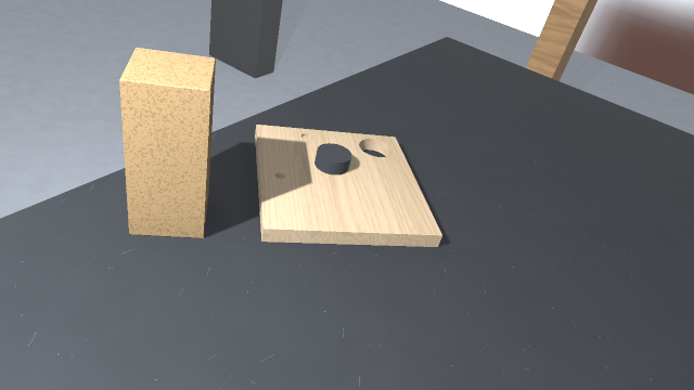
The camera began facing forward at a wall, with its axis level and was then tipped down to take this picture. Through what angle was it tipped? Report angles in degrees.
about 35 deg
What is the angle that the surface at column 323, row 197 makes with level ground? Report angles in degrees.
about 0 deg
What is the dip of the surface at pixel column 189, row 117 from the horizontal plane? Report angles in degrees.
about 90 deg
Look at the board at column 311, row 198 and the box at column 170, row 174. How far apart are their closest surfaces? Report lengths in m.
about 0.056 metres
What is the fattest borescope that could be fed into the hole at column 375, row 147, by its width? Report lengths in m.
about 0.047 metres
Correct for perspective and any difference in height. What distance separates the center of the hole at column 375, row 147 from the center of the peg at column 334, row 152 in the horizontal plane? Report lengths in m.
about 0.087 metres
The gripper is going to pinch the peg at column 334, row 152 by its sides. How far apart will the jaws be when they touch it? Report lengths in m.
about 0.044 metres
